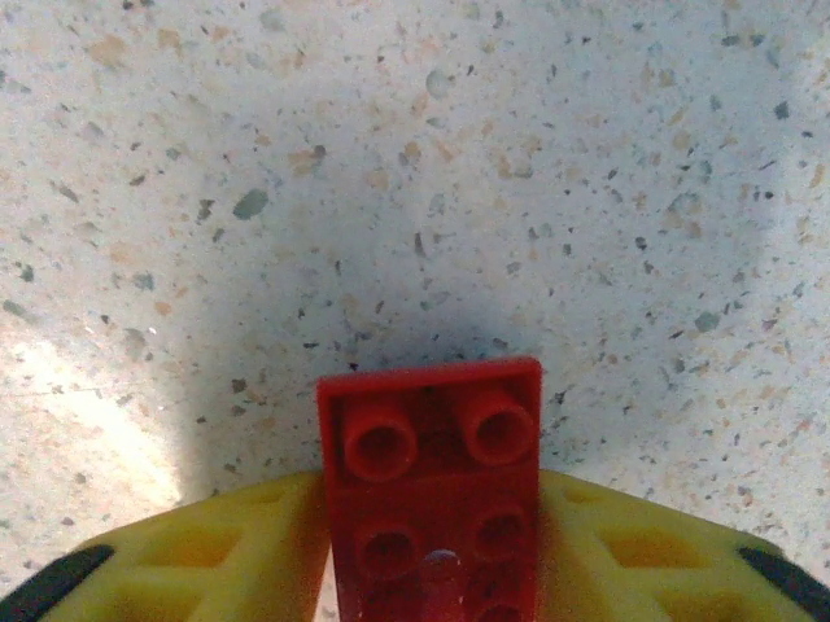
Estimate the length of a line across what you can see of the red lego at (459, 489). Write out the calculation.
Physical size ≈ 3.2 cm
Opposite edges: (327, 489), (537, 489)
Size in pixels = 537 - 327 = 210 px
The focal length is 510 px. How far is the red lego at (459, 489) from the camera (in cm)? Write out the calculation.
Distance = focal length × physical size / size in pixels = 510 × 3.2 / 210 = 7.8 cm
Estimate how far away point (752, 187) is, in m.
0.09
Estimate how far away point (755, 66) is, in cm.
8.4
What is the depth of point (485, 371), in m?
0.08
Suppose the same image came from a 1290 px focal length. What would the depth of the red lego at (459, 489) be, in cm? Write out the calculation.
Distance = focal length × physical size / size in pixels = 1290 × 3.2 / 210 = 19.7 cm
